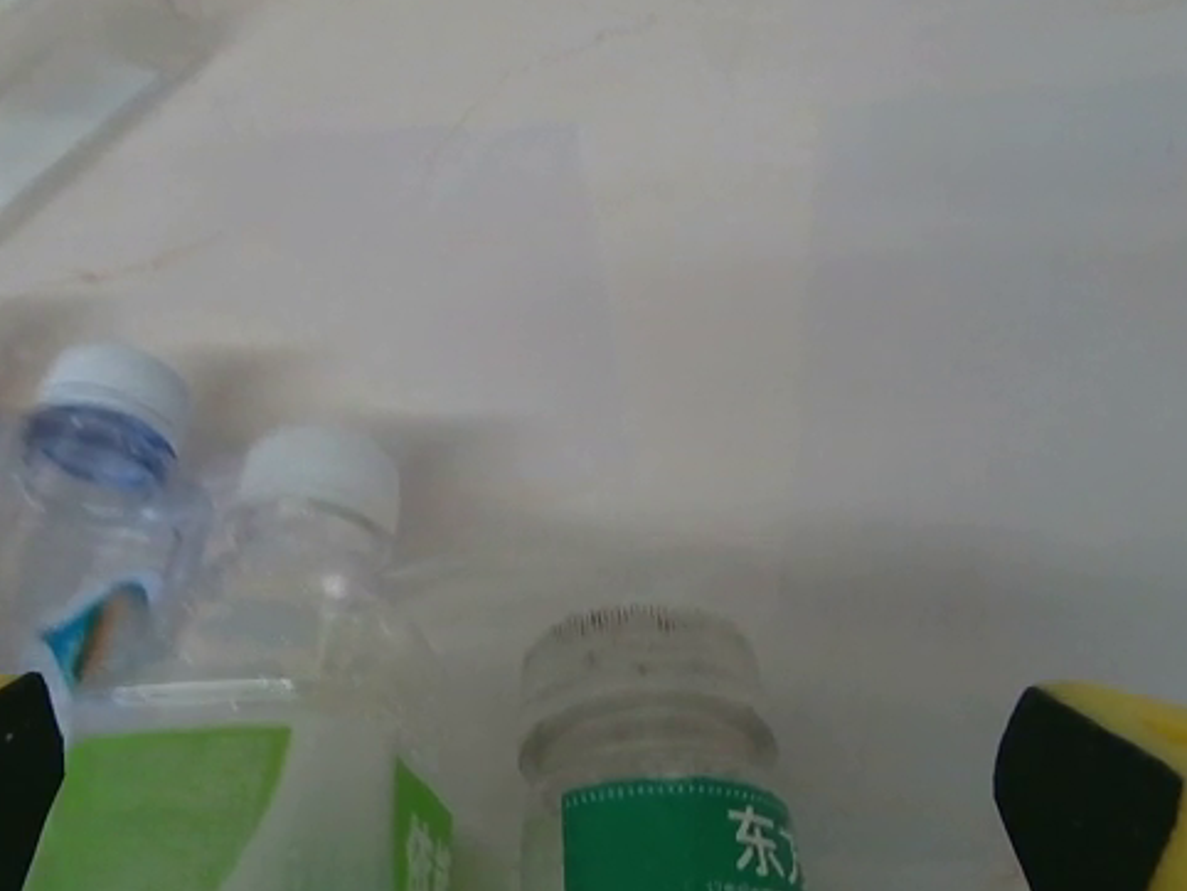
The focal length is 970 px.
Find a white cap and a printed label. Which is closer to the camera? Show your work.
White cap: at (316, 463), depth ≈ 18.7 cm
Printed label: at (683, 870), depth ≈ 12.5 cm
Depths: 12.5 < 18.7
Answer: printed label
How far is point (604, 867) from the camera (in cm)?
12.7
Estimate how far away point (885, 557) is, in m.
0.20
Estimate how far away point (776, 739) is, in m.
0.18
